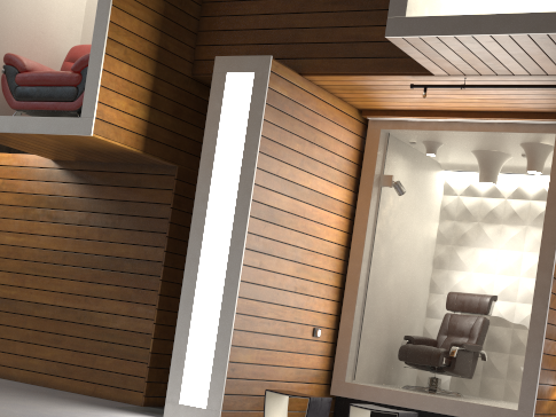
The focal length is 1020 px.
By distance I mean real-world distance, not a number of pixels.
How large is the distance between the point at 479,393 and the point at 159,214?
3.90 m

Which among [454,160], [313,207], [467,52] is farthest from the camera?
[454,160]

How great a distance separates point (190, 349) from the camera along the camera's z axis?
8426 mm

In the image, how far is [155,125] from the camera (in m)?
9.16

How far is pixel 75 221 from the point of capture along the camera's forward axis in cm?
1000

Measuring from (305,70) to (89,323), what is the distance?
3.14 meters

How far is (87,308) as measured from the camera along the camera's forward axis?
9732 mm

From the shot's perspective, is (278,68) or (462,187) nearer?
(278,68)

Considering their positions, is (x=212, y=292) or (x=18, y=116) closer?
(x=212, y=292)

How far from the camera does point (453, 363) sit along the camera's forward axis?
9.77m

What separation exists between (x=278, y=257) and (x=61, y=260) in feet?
7.96

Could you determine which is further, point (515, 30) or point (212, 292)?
point (212, 292)

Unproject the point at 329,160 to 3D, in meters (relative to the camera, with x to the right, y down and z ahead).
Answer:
(0.48, -0.43, 9.42)

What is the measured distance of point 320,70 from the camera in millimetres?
8822

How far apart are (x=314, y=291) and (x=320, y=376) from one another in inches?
33.3

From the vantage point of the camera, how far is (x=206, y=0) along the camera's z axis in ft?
31.5

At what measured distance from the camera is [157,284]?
9.34 m

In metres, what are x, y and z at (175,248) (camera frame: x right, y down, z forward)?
(-0.94, 0.37, 9.49)

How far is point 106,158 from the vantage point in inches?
380

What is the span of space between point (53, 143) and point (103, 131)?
0.84 metres

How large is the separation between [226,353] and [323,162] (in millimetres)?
2114

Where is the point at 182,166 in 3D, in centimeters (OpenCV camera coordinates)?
(-87, -38, 951)

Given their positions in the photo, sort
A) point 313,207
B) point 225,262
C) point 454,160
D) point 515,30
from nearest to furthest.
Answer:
point 515,30, point 225,262, point 313,207, point 454,160
